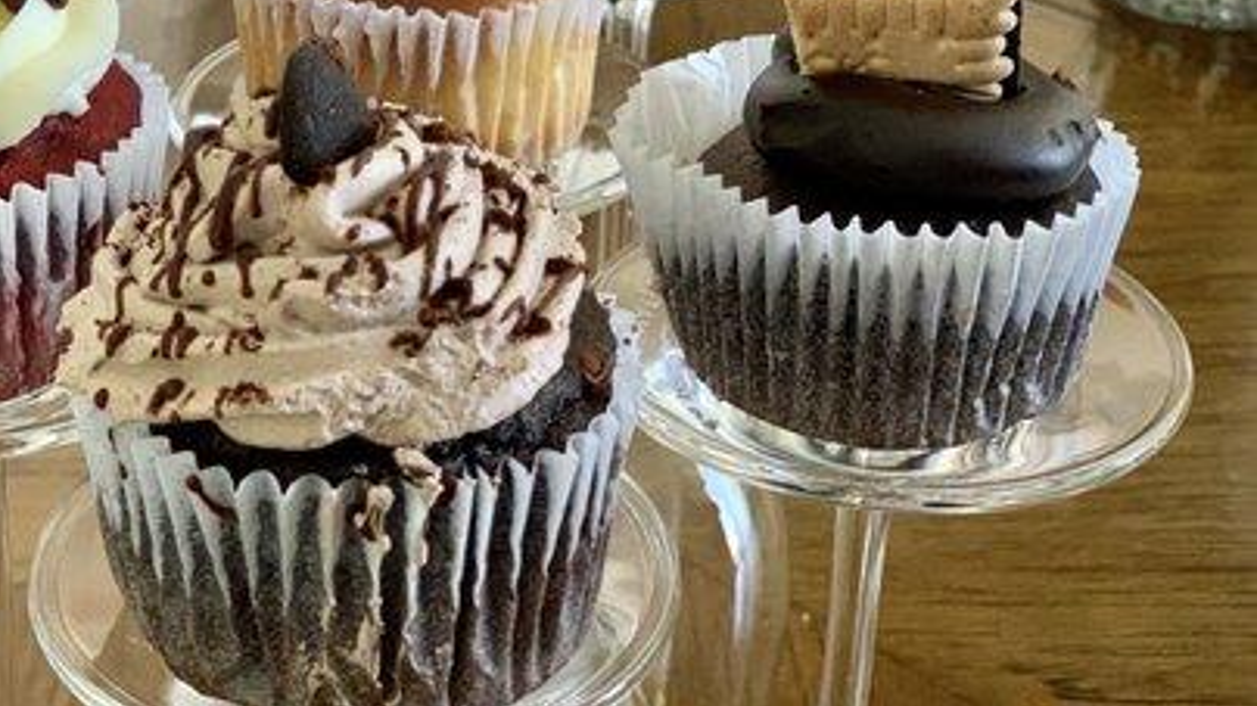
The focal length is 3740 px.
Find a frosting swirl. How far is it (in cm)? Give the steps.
Pixel: (328, 290)
Edge pixels: (66, 315), (583, 265)
Size in pixels = √((583 − 66)² + (315 − 265)²) = 519 px
True size ≈ 7.4 cm
Distance = focal length × true size / size in pixels = 3740 × 7.4 / 519 = 53.3 cm
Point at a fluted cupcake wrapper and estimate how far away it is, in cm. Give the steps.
Pixel: (857, 281)
Edge pixels: (633, 200), (1074, 362)
Size in pixels = √((1074 − 633)² + (362 − 200)²) = 470 px
True size ≈ 7.6 cm
Distance = focal length × true size / size in pixels = 3740 × 7.6 / 470 = 60.5 cm
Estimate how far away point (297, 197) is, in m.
0.530
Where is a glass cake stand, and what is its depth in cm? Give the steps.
Pixel: (567, 166)
Edge pixels: (182, 85), (611, 147)
Size in pixels = √((611 − 182)² + (147 − 85)²) = 433 px
True size ≈ 8.4 cm
Distance = focal length × true size / size in pixels = 3740 × 8.4 / 433 = 72.6 cm
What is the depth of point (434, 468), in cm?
52.4
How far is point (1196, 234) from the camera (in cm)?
72.7
